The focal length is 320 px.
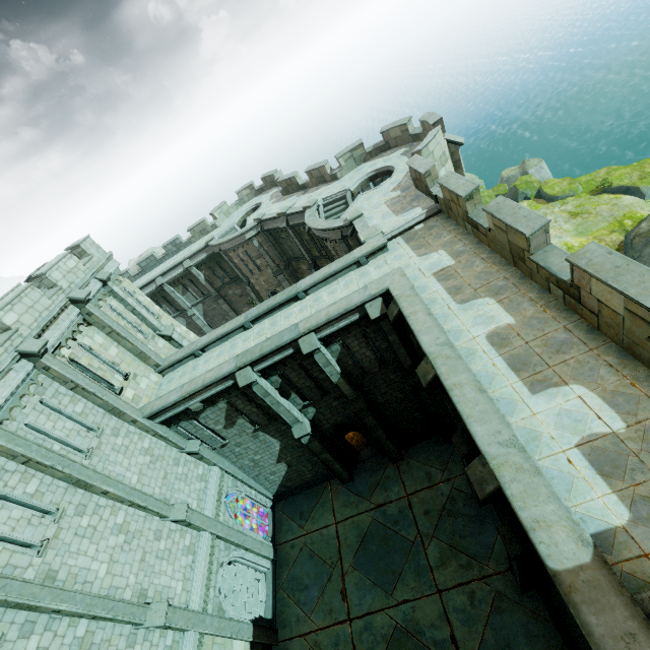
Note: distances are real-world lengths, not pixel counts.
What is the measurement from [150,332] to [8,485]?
9.94 meters

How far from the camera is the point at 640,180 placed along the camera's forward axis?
74.0 ft

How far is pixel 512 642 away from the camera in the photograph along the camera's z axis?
11.8 m

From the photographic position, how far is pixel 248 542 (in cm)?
1666

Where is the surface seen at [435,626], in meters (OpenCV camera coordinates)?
(4.43, 12.11, 13.07)

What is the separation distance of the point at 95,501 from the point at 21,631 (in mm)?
3632

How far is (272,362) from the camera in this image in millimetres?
14031

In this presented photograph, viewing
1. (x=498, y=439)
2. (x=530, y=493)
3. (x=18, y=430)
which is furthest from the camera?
(x=18, y=430)

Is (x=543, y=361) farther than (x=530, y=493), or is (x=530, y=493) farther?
(x=543, y=361)

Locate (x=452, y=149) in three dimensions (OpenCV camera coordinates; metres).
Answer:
(7.43, -10.21, 18.94)

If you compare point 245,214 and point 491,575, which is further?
point 245,214

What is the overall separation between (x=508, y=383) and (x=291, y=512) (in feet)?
53.7

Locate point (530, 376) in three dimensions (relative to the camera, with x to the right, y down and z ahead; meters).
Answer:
(5.05, 1.26, 7.98)

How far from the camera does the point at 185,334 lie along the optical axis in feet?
70.4

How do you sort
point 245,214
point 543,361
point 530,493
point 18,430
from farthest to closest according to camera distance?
point 245,214, point 18,430, point 543,361, point 530,493

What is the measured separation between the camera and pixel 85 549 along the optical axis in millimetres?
10938

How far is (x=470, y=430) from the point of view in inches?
284

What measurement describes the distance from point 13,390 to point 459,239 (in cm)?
1718

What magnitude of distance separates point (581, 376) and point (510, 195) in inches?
1041

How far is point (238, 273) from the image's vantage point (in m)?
32.8

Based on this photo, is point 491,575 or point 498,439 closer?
point 498,439

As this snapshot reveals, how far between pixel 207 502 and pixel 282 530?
560 cm

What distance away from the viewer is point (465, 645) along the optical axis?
12.3 m
